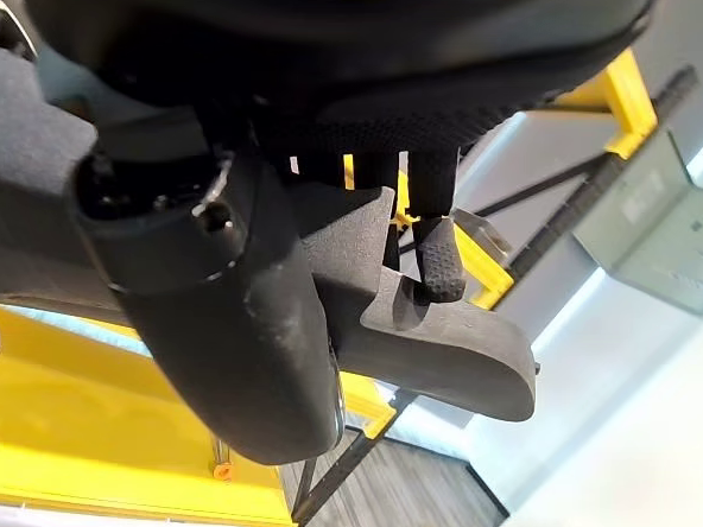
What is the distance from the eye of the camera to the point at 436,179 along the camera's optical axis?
0.12 metres

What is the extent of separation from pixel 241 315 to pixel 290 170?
5.8cm

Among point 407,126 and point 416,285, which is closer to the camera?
point 407,126

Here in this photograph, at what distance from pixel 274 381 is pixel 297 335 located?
1.1 cm

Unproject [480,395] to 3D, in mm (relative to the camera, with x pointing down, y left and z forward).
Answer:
(43, -42, 115)

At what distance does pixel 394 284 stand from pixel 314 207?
0.107 ft

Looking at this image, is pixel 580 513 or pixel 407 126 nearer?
pixel 407 126

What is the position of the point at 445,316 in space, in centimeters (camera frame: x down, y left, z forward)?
(1.6, -2.9, 10.9)

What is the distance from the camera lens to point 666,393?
154.2 centimetres

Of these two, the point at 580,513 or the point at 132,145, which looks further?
the point at 580,513

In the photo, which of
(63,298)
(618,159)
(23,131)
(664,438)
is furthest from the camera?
(664,438)

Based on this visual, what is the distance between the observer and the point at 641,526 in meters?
1.33

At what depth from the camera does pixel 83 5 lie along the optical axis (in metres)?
0.04

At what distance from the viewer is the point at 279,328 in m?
0.07

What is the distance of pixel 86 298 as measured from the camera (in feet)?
0.30

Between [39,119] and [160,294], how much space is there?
0.175ft

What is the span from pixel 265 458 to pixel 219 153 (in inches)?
2.89

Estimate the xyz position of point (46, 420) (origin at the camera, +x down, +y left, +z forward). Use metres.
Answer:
(0.308, 0.597, 0.672)

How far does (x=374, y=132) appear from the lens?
72 mm

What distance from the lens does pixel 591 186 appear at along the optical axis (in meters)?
0.75

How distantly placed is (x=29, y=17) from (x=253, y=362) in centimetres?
5.7

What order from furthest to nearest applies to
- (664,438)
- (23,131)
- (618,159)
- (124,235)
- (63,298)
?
(664,438), (618,159), (63,298), (23,131), (124,235)

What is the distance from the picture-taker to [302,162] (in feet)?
0.38
